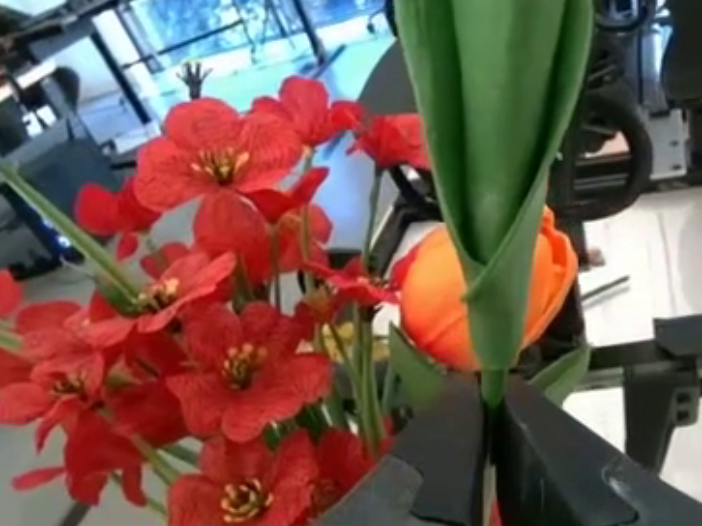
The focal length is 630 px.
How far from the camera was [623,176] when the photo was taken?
66.6cm

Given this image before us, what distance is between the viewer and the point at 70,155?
10.968 feet

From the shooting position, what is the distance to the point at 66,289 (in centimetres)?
314.1

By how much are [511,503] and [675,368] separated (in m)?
0.178

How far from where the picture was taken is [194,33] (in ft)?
14.366

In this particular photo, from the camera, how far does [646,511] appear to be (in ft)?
0.188

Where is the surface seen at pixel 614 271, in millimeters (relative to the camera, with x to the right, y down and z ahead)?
(250, 8, 572)

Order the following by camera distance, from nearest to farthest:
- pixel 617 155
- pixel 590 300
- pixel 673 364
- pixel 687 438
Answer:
1. pixel 673 364
2. pixel 687 438
3. pixel 590 300
4. pixel 617 155

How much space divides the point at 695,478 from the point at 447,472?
0.394m

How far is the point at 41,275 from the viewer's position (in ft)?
11.173

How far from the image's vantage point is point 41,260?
3.474 m

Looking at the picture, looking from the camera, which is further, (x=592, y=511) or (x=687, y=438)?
(x=687, y=438)

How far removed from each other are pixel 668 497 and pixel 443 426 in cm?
3.0

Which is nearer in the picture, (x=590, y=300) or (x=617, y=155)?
(x=590, y=300)

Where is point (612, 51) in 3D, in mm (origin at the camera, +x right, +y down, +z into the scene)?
(135, -110, 316)

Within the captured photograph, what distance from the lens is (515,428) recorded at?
8.2cm

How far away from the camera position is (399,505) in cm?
6.2

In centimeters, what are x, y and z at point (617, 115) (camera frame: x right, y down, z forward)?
(13.4, -7.4, 30.4)

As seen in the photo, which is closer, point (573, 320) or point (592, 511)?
point (592, 511)

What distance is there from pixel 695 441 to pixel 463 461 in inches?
16.10

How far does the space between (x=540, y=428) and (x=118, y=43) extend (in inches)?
182.32

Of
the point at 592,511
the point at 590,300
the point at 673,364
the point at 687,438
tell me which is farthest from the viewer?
the point at 590,300
